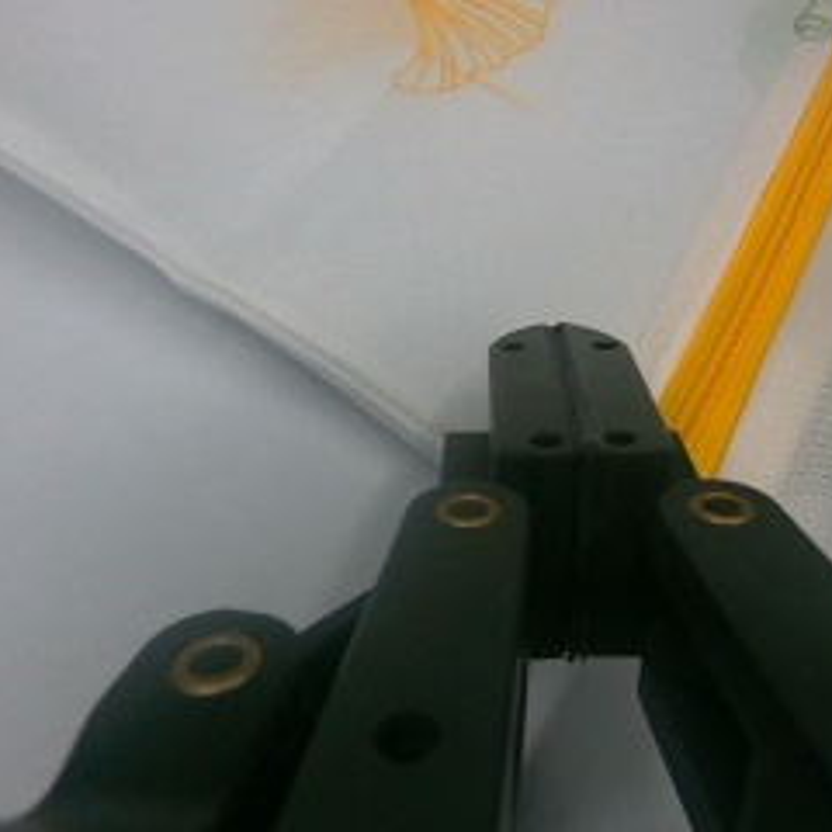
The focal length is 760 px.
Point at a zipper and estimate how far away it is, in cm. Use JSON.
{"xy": [708, 390], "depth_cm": 11.2}
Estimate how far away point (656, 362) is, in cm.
11.4
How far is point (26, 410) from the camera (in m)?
0.109
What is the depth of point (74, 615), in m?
0.096
